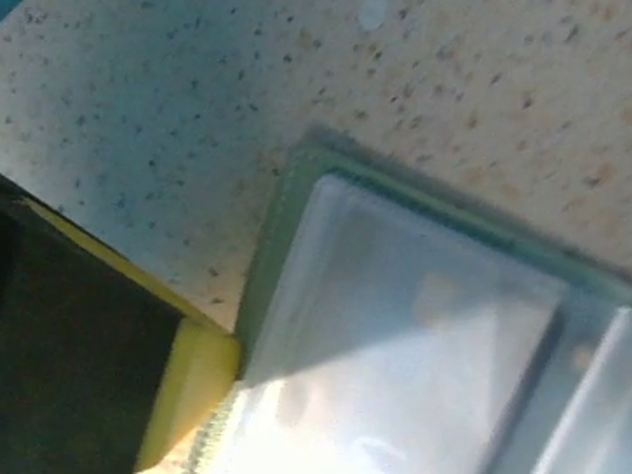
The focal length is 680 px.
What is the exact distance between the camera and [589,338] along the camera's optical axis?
123 millimetres

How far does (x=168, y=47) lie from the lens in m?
0.195

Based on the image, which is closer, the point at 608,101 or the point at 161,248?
the point at 608,101

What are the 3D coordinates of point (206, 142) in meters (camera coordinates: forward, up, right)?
(0.187, 0.025, -0.029)

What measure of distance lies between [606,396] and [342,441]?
2.31 inches

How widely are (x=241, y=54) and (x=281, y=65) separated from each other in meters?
0.013

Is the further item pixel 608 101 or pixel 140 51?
pixel 140 51

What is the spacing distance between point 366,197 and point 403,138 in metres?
0.016

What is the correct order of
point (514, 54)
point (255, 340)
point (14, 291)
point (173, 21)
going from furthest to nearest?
point (173, 21) → point (255, 340) → point (514, 54) → point (14, 291)

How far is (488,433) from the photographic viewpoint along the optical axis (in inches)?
5.19

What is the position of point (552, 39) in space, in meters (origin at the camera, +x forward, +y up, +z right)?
(0.138, 0.040, 0.048)

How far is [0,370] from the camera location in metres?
0.120

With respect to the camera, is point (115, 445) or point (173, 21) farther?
point (173, 21)

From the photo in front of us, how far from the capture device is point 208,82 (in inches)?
7.37

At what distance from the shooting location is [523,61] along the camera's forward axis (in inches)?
5.55

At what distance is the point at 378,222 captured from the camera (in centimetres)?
14.7

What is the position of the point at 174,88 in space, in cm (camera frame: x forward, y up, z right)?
(19.4, 4.0, -3.8)

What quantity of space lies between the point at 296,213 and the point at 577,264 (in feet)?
0.220

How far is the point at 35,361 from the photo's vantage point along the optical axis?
123 mm

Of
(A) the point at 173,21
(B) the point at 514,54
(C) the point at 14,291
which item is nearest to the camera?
(C) the point at 14,291

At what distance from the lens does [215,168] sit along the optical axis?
0.608ft

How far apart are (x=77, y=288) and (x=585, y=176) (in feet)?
0.323

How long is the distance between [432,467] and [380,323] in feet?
0.107
